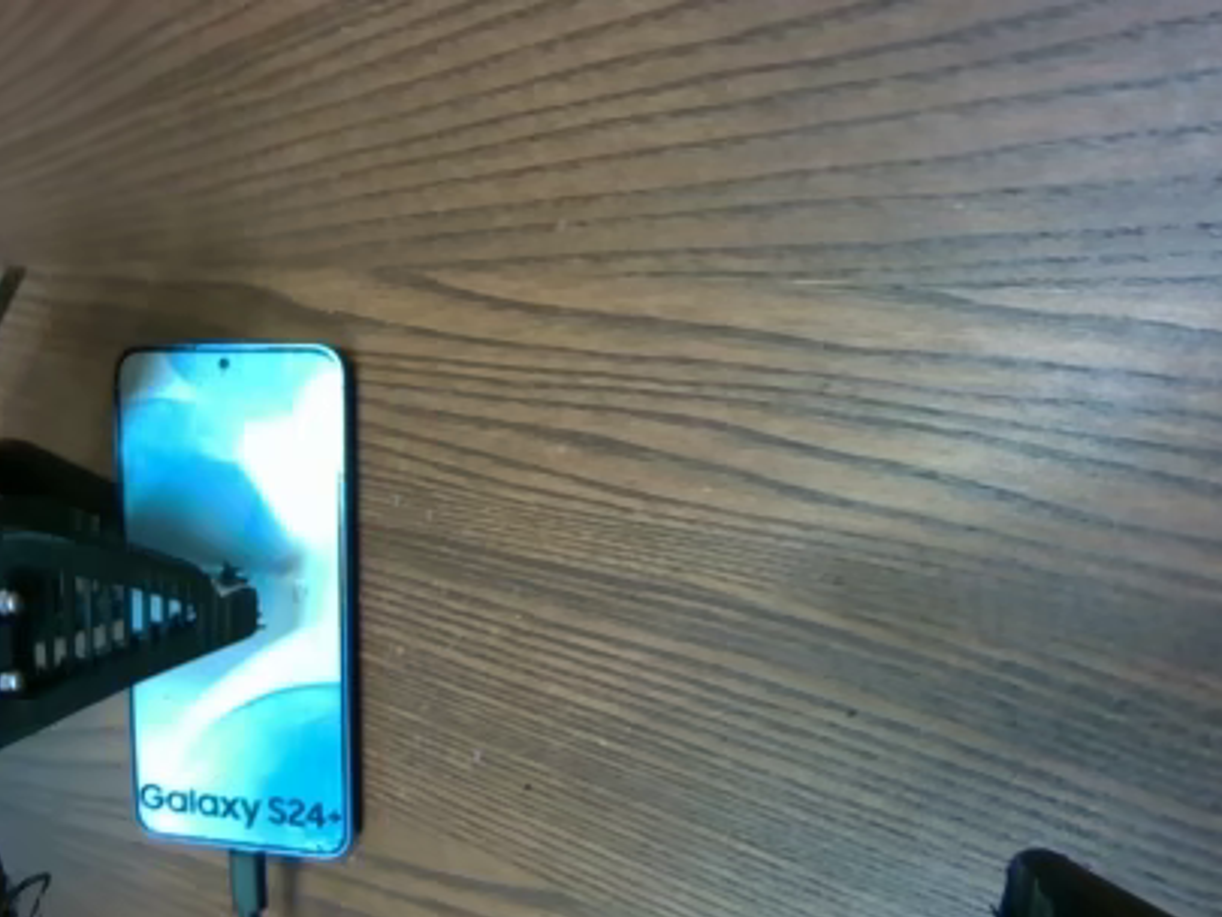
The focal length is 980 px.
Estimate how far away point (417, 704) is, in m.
0.290
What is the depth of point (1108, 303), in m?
0.180
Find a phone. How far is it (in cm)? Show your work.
Pixel: (236, 408)
Opposite edges: (234, 344), (240, 848)
Span in the image = √((240 - 234)² + (848 - 344)²) = 504 px
Actual span ≈ 15.9 cm
Depth = focal length · actual span / span in the image = 980 · 15.9 / 504 = 30.9 cm
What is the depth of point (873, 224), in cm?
20.2
